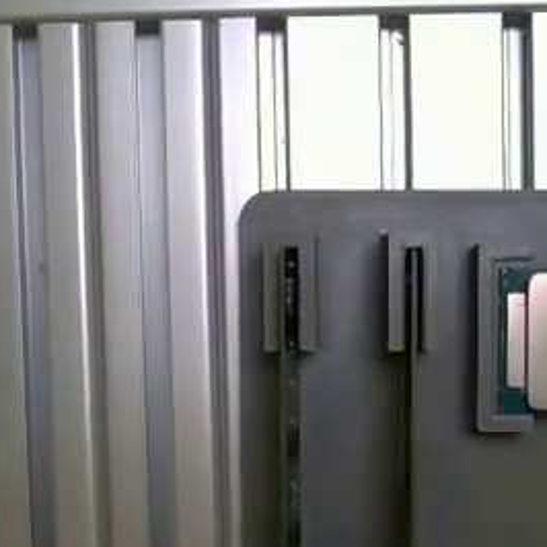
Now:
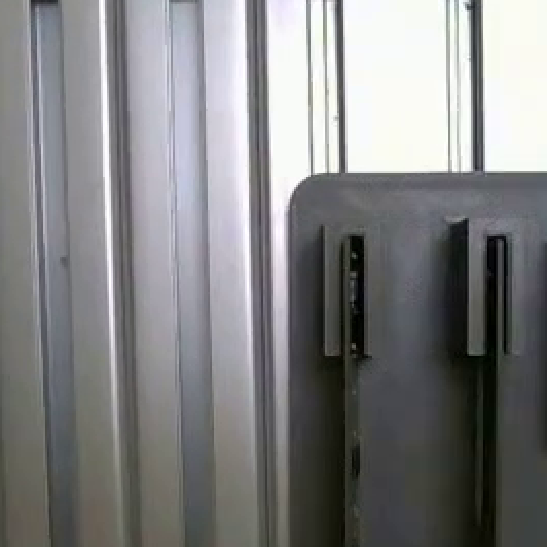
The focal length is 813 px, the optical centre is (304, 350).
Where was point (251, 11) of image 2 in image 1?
[207, 48]
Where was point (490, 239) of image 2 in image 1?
[407, 250]
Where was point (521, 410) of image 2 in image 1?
[443, 400]
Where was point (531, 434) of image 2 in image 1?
[450, 421]
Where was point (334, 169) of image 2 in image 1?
[280, 186]
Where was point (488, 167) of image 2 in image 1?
[415, 185]
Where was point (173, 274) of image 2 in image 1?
[138, 280]
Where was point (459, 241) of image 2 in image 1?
[384, 251]
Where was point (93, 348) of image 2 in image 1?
[68, 346]
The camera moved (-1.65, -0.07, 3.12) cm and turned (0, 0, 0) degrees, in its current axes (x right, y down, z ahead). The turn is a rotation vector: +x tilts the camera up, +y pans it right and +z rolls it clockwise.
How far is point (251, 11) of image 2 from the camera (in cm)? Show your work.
In image 1: (207, 48)
Lens distortion: small
With the camera's turn undone = (207, 48) rotated by (0, 0, 0) degrees = (207, 48)
Parallax in x = 207 - 251 = -44 px
Pixels from centre = 207 - 304 = -97 px
Depth = (focal length × move right - pixels from centre × move ahead) / parallax = (813 × (-1.65) - (-97) × 3.12) / (-44) = (-1341.45 - (-302.64)) / (-44) = -1038.81 / (-44) = 23.6 cm
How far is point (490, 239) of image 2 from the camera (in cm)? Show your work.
In image 1: (407, 250)
Lens distortion: small
With the camera's turn undone = (407, 250) rotated by (0, 0, 0) degrees = (407, 250)
Parallax in x = 407 - 490 = -83 px
Pixels from centre = 407 - 304 = 103 px
Depth = (focal length × move right - pixels from centre × move ahead) / parallax = (813 × (-1.65) - 103 × 3.12) / (-83) = (-1341.45 - 321.36) / (-83) = -1662.81 / (-83) = 20.0 cm
